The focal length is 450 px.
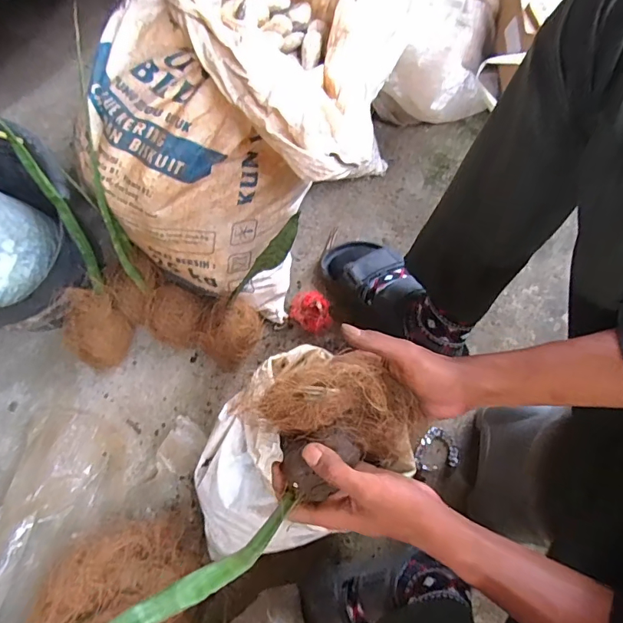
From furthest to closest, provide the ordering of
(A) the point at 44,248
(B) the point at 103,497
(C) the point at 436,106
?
(C) the point at 436,106 > (B) the point at 103,497 > (A) the point at 44,248

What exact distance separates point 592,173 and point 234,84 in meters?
0.334

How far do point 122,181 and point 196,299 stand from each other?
186 millimetres

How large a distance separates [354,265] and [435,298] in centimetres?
15.1

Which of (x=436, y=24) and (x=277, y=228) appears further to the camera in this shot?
(x=436, y=24)

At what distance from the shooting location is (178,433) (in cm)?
63.1

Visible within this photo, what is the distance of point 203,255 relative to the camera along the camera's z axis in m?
0.587

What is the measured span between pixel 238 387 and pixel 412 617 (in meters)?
0.367

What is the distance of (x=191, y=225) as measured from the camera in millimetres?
557

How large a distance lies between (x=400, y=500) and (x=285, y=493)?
3.96 inches

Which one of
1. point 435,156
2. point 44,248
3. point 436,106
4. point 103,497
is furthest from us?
point 435,156

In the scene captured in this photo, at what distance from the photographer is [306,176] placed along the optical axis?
47.8 centimetres

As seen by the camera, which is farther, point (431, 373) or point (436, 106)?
point (436, 106)

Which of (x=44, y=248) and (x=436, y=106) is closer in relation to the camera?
(x=44, y=248)

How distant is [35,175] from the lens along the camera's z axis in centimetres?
49.5

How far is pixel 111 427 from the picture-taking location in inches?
25.52

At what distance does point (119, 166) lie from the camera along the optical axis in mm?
535

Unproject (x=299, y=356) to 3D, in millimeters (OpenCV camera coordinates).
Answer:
(-15, 56, 565)

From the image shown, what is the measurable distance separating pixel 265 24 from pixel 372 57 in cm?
14.7

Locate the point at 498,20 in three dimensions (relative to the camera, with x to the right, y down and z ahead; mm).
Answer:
(319, -497, 768)

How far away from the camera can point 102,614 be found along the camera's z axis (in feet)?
1.658

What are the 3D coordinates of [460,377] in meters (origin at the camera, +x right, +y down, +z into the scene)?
(0.129, 0.057, 0.388)

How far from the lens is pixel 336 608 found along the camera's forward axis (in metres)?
0.568
